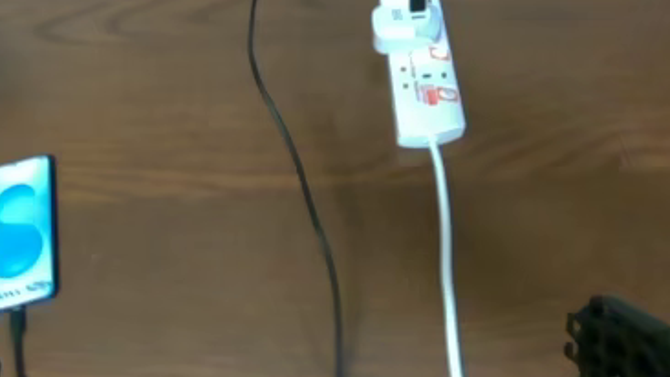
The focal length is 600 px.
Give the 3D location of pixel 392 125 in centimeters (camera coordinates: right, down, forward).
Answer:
(5.7, -6.5, 61.1)

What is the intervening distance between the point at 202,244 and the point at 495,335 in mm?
262

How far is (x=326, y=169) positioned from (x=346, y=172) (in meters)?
0.020

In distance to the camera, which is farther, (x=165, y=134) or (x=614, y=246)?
(x=165, y=134)

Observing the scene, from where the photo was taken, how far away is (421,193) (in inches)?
22.54

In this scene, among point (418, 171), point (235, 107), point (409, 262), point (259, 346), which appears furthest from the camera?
point (235, 107)

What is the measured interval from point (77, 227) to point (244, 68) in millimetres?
247

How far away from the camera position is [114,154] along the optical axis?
596 mm

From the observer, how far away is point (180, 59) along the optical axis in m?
0.660

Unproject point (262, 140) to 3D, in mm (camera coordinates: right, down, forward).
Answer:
(-75, -50, 604)

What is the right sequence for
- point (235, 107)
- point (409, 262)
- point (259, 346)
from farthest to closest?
point (235, 107) > point (409, 262) > point (259, 346)

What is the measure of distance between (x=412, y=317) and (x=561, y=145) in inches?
9.01

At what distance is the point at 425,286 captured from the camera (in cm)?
52.9

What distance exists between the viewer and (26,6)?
27.84 inches

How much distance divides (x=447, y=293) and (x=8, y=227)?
0.415m

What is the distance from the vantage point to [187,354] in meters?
0.499

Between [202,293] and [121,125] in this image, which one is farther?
[121,125]

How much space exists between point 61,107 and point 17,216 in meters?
0.140

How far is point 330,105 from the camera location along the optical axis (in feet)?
2.053

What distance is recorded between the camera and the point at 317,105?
626mm

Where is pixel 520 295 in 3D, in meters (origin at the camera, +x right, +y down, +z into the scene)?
(0.152, 0.088, 0.525)

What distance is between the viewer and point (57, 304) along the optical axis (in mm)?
519

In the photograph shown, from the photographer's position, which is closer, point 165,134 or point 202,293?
point 202,293
